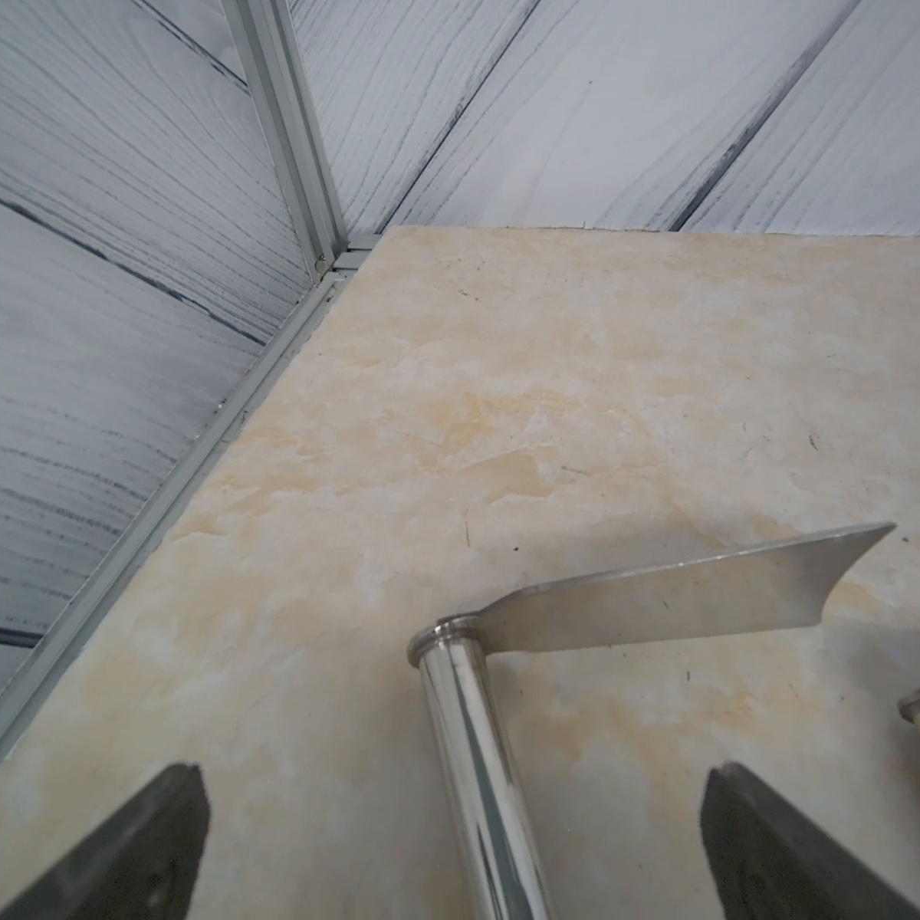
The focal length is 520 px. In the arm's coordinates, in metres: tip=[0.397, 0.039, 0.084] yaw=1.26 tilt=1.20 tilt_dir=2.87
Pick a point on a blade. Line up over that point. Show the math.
Blade: at (750, 589)
Where the gripper would land: (451, 822)
Error right in the image ≈ 0.090 m
Error up in the image ≈ 0.050 m
Image right, in the arm's axes = (cos(yaw), sin(yaw)) = (cos(1.26), sin(1.26)) = (0.306, 0.952)
Image up, in the arm's axes = (-sin(yaw), cos(yaw)) = (-0.952, 0.306)
Move = error right · image right + error up · image up = 0.090 · (0.306, 0.952) + 0.050 · (-0.952, 0.306) = (-0.020, 0.101) m
New position = tip + move = (0.397, 0.039) + (-0.020, 0.101) = (0.377, 0.140) m
Length of the move = √((-0.020)² + 0.101²) = 0.103 m
Lined up already (within 0.02 m)? 0.103 ≥ 0.02, so no
